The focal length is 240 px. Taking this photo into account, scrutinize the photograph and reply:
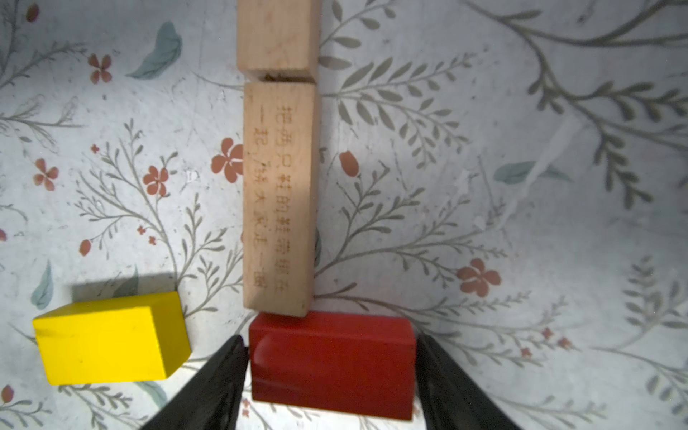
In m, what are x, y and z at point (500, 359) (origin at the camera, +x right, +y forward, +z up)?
(0.064, 0.093, -0.053)

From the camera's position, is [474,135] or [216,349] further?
[216,349]

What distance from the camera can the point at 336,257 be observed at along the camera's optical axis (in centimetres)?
9.7

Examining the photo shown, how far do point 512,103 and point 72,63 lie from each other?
178mm

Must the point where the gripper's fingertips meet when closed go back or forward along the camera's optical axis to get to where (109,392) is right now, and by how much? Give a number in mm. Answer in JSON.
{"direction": "forward", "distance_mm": 26}

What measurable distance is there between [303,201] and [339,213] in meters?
0.018

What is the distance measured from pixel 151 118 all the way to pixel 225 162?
0.037m

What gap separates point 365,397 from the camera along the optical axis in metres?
0.084

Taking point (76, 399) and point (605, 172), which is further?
point (76, 399)

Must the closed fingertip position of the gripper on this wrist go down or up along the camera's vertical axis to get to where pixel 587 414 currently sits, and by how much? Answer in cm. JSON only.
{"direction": "down", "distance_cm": 2.1}

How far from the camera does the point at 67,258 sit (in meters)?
0.116

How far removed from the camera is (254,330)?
0.087 metres

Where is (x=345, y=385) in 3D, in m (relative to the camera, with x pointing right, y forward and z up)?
(0.004, 0.085, -0.057)

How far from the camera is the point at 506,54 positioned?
0.082 metres

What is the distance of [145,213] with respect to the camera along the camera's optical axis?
0.107 m

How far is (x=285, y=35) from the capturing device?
0.077m

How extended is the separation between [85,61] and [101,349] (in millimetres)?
114

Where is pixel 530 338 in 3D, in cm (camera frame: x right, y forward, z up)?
(7.4, 9.0, -4.5)

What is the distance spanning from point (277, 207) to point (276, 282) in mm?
25

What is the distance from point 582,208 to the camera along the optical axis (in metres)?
0.084

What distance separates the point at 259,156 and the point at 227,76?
39mm

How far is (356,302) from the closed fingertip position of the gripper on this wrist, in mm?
18

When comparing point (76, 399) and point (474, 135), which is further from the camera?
point (76, 399)

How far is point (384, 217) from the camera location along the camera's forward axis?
0.305 feet

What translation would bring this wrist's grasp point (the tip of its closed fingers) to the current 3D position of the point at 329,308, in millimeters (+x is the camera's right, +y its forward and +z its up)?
(-2, 5, 13)
